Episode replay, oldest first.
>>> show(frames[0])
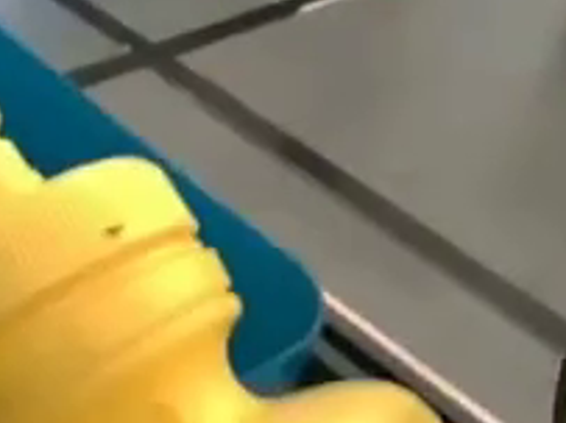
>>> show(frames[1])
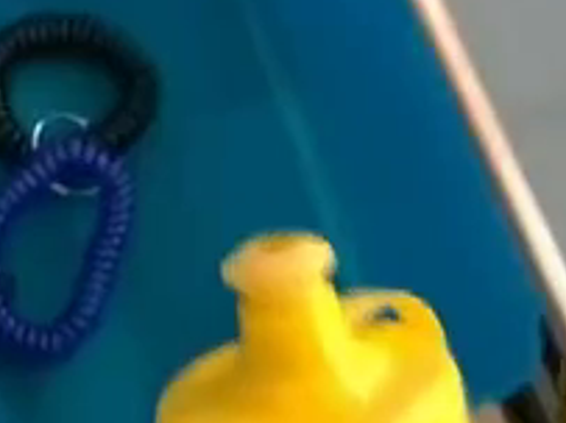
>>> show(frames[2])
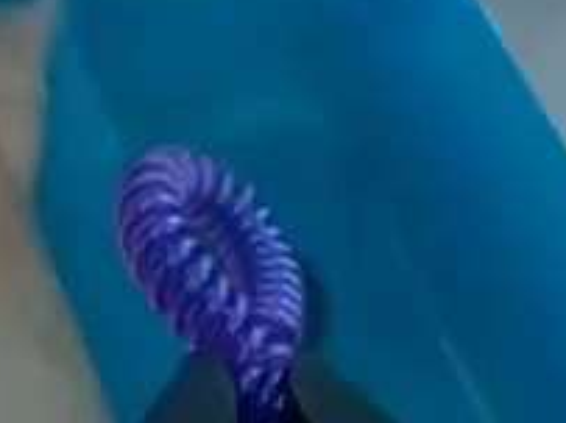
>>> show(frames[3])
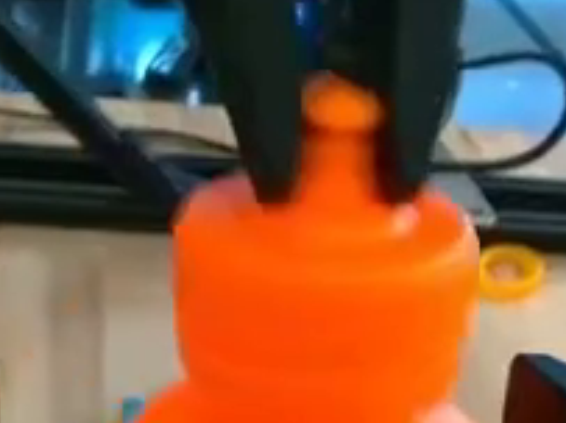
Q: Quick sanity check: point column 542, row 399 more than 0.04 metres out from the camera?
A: yes
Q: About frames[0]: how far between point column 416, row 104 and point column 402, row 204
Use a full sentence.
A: Taking depth into account, point column 416, row 104 and point column 402, row 204 are 0.37 metres apart.
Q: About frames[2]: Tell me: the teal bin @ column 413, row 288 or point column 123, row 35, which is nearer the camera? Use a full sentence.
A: The nearer to the camera, of the teal bin @ column 413, row 288 and point column 123, row 35, is point column 123, row 35.
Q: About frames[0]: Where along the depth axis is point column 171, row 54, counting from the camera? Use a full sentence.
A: The estimated depth of point column 171, row 54 from the camera is 2.03 metres.
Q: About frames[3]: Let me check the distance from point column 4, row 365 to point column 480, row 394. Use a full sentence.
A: Point column 4, row 365 and point column 480, row 394 are 0.26 metres apart.
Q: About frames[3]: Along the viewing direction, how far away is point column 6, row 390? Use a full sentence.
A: The depth of point column 6, row 390 is 0.44 metres.
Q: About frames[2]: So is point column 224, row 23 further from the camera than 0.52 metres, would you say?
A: no
